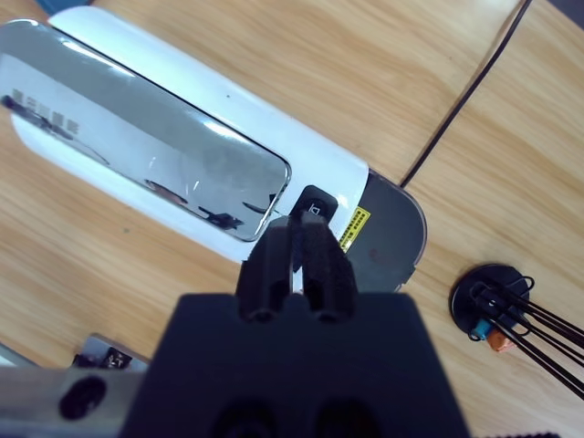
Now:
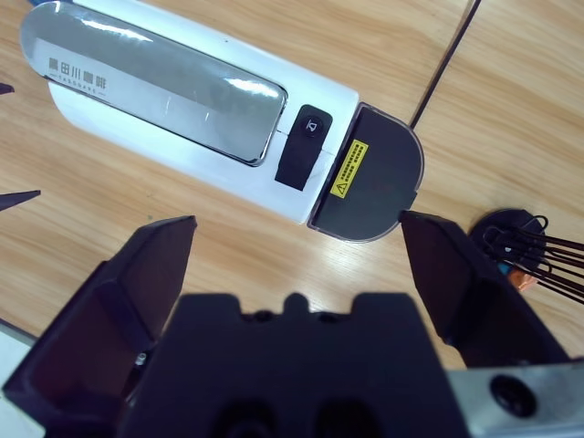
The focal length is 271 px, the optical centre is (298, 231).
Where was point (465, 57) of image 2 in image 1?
[477, 108]
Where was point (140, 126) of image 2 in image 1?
[117, 179]
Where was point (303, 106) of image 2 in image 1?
[307, 186]
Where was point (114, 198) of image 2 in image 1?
[89, 205]
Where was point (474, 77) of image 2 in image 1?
[482, 128]
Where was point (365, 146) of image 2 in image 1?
[367, 214]
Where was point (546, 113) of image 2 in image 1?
[547, 174]
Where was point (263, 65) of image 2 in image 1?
[267, 131]
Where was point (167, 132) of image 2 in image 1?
[148, 192]
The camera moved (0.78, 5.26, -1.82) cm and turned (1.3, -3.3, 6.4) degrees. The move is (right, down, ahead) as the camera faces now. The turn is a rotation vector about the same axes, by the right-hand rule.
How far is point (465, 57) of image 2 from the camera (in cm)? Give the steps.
Match in image 1: (477, 108)
Lens distortion: small
Corrected for the turn = (477, 108) rotated by (-1.3, 3.3, -6.4) degrees = (483, 90)
Parallax in y = 90 − 57 = 33 px
Pixels from centre = 90 − 231 = -141 px
Depth = (focal length × move down − pixels from centre × move ahead) ÷ parallax = (271 × 5.26 − (-141) × (-1.82)) ÷ 33 = (1425.46 − 256.62) ÷ 33 = 1168.84 ÷ 33 = 35.4 cm
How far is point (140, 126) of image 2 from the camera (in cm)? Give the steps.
Match in image 1: (117, 179)
Lens distortion: small
Corrected for the turn = (117, 179) rotated by (-1.3, 3.3, -6.4) degrees = (135, 206)
Parallax in y = 206 − 126 = 80 px
Pixels from centre = 206 − 231 = -25 px
Depth = (focal length × move down − pixels from centre × move ahead) ÷ parallax = (271 × 5.26 − (-25) × (-1.82)) ÷ 80 = (1425.46 − 45.5) ÷ 80 = 1379.96 ÷ 80 = 17.2 cm
